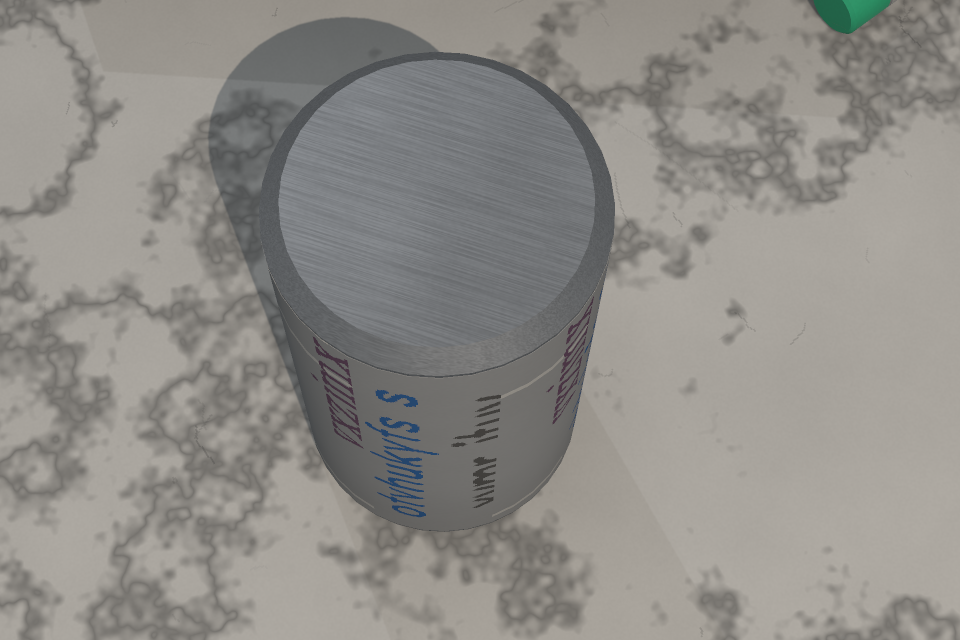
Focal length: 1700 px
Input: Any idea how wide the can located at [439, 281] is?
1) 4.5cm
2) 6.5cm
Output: 2)
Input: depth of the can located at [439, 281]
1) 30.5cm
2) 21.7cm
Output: 1)
